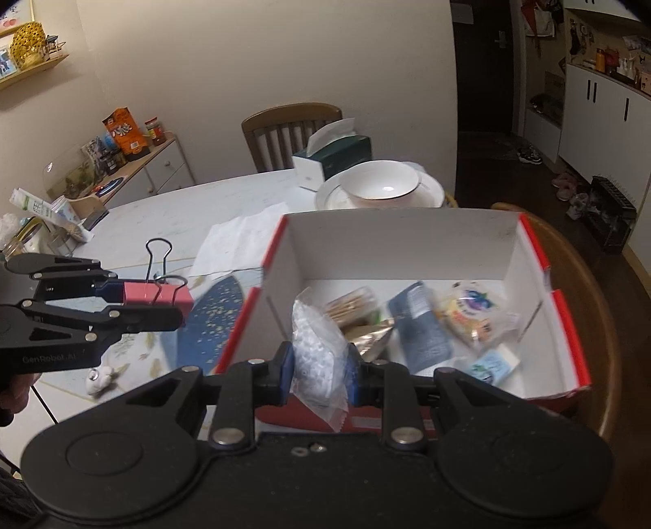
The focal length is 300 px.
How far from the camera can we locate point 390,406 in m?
0.069

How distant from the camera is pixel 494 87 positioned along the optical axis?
6.859ft

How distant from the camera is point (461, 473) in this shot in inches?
1.63

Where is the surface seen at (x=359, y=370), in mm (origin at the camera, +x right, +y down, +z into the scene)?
(14, 33, 104)

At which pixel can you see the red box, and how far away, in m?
[407,252], 0.356 m

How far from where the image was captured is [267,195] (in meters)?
0.623

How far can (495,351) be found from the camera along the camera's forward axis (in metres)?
0.261

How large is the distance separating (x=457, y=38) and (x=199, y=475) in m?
3.055

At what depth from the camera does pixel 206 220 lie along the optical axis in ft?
1.986

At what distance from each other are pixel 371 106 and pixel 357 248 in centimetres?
103.9

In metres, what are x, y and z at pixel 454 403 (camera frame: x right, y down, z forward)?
(0.034, 0.031, 0.065)

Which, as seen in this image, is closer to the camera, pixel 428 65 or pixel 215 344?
pixel 215 344

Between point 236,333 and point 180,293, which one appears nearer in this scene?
point 180,293

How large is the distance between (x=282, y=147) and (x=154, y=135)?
630 mm

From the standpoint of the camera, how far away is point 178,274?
494 millimetres

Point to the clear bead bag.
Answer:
[317, 353]

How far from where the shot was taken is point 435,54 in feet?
2.989

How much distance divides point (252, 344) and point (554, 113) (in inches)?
109.43

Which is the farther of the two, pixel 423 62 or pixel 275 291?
pixel 423 62
